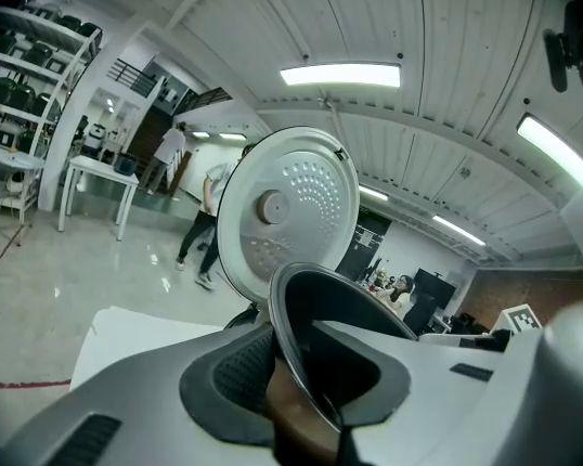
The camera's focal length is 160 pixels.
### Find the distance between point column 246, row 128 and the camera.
380.8cm or so.

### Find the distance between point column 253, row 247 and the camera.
19.6cm or so.

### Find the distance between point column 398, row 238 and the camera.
414.1cm or so.

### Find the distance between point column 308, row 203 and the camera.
23.6cm or so.

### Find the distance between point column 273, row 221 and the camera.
19.5cm or so.

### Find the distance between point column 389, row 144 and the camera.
215.6cm or so.

